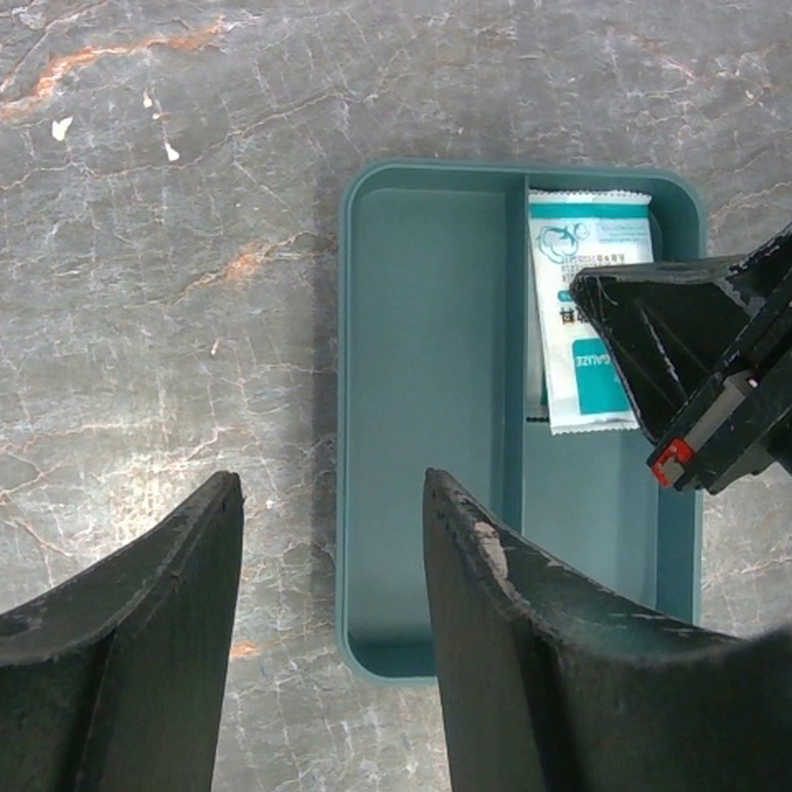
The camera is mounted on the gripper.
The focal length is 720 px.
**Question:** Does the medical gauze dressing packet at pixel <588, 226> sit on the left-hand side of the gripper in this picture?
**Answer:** No.

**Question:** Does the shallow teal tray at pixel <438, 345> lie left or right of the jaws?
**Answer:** right

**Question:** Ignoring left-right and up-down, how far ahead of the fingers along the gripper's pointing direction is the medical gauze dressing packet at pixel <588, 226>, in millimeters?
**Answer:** 172

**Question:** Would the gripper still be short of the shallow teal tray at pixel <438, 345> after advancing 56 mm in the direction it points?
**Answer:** Yes.

